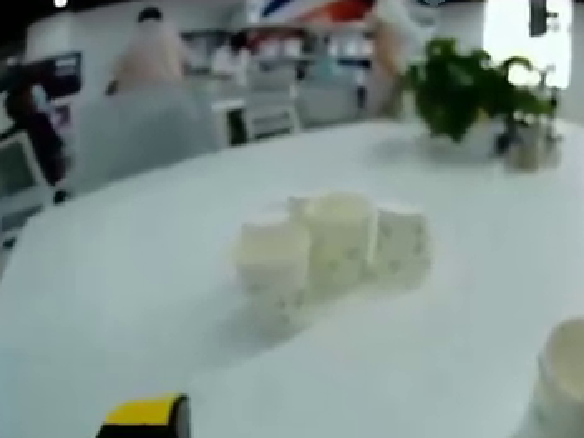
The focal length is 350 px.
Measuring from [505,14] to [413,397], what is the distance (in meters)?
6.046

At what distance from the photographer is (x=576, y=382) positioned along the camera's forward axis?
0.413 feet

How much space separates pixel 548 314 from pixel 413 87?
0.685 meters

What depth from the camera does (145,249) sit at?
53.2cm

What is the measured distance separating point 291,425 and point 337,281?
0.171m

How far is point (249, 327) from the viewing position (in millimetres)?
336

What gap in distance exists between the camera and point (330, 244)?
0.343 m

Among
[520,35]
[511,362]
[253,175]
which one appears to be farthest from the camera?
[520,35]

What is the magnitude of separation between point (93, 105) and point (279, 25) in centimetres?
471.7

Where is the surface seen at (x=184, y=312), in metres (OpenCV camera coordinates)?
(-0.122, 0.098, 0.370)

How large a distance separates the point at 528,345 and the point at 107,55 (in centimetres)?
518.6

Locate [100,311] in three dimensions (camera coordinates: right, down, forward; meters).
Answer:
(-0.250, 0.106, 0.390)

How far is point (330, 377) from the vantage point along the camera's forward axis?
10.33 inches

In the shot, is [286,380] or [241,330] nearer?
[286,380]

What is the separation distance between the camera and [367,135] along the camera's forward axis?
112.2cm

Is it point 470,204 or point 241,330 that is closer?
point 241,330

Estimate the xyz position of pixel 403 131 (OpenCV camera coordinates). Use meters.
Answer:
(0.374, -0.305, 1.151)

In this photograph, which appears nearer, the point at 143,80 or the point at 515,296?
the point at 515,296

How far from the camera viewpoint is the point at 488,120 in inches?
28.10

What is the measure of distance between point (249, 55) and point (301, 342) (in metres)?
5.228

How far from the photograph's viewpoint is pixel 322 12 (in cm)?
506.6

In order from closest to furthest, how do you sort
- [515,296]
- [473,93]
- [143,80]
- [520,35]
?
[515,296] < [473,93] < [143,80] < [520,35]

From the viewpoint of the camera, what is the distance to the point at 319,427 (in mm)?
221
